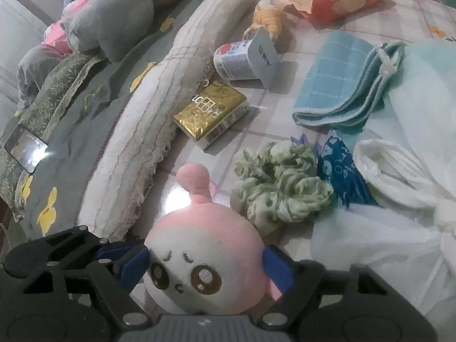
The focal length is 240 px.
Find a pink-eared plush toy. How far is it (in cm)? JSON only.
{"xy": [205, 251], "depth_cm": 11.6}
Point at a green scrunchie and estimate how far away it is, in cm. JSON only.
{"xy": [280, 188], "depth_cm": 17.5}
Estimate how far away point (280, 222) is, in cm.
17.6
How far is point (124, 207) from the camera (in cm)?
25.4
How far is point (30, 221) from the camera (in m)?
0.364
